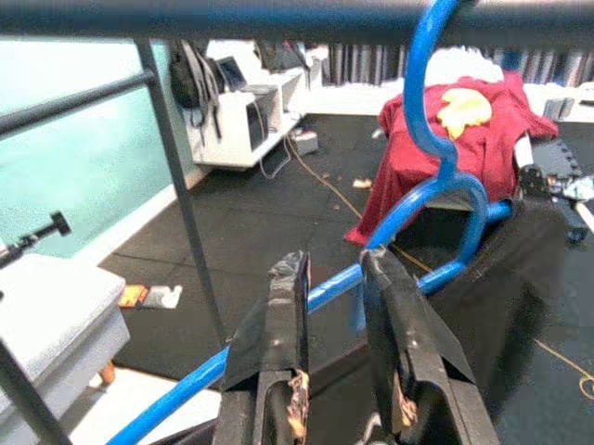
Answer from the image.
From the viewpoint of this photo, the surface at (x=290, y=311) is 0.08 m away.
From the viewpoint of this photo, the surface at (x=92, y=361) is 0.84 m away.
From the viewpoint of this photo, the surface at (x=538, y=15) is 0.13 m away.
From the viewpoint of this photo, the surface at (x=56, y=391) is 0.75 m away.
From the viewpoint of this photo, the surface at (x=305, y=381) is 0.07 m away.
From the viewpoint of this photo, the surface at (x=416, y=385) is 0.06 m away.
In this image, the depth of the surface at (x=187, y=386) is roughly 0.15 m.
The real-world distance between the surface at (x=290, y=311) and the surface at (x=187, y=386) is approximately 0.10 m.
